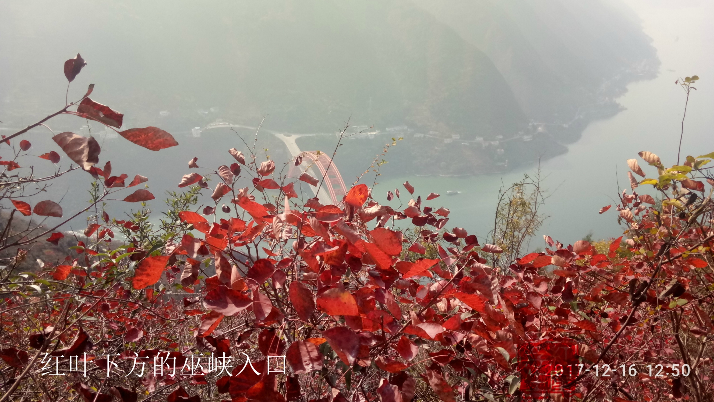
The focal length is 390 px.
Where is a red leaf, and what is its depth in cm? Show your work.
Position in the image: (150, 138)
Opposite edges: (119, 133), (178, 143)
Size in the image = sqrt((178 - 119)**2 + (143 - 133)**2) = 60 px
True size ~ 6.0 cm
Distance = focal length * true size / size in the image = 390 * 6.0 / 60 = 39.0 cm
